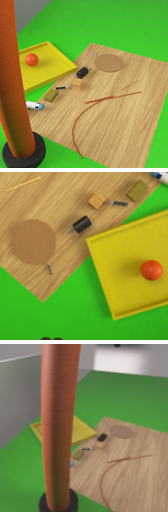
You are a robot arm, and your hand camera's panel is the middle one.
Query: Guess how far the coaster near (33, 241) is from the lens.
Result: It's about 43 centimetres away.
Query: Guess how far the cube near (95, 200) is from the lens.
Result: It's about 40 centimetres away.
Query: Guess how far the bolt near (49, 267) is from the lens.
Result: It's about 44 centimetres away.
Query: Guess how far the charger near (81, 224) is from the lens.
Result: It's about 41 centimetres away.
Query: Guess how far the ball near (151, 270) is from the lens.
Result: It's about 42 centimetres away.
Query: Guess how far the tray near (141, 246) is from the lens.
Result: It's about 45 centimetres away.
